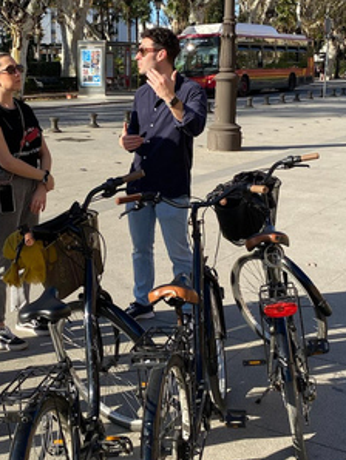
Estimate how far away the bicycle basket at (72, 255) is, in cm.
313.5
